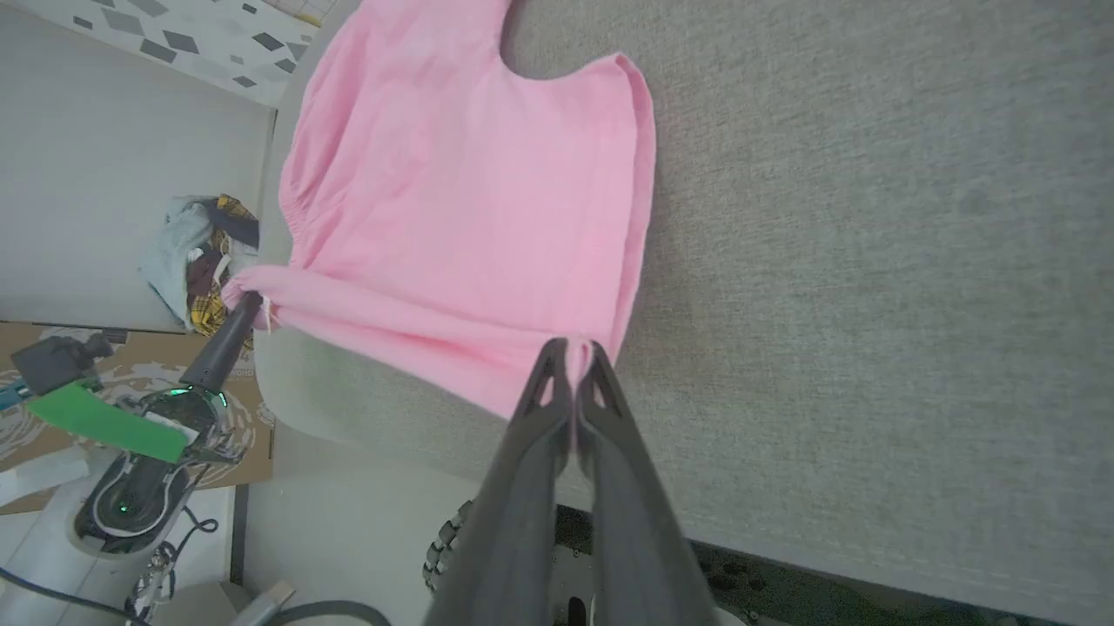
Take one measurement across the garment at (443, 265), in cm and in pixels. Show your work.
Actual size: about 14.7 cm
Endpoints: (402, 369), (519, 77)
Size in the image = sqrt((519 - 402)^2 + (369 - 77)^2) = 315 px
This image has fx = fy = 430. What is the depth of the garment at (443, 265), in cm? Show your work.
Depth = focal length * actual size / size in the image = 430 * 14.7 / 315 = 20.1 cm
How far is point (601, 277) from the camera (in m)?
0.152
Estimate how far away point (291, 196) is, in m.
0.347
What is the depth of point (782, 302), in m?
0.131
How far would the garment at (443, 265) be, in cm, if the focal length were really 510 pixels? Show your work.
Depth = focal length * actual size / size in the image = 510 * 14.7 / 315 = 23.8 cm
